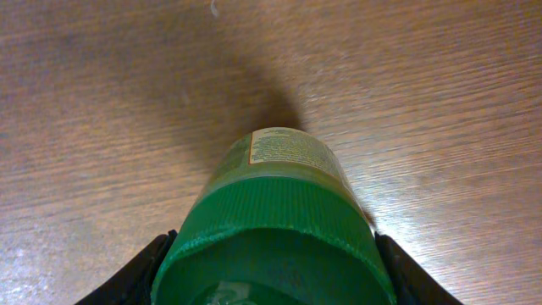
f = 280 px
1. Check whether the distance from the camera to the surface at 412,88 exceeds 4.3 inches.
Yes
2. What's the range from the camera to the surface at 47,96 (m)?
0.154 meters
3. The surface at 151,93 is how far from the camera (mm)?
156 millimeters
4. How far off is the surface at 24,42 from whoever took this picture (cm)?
14.7 centimeters
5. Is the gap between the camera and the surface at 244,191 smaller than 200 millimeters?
Yes
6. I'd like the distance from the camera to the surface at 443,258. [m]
0.190 meters
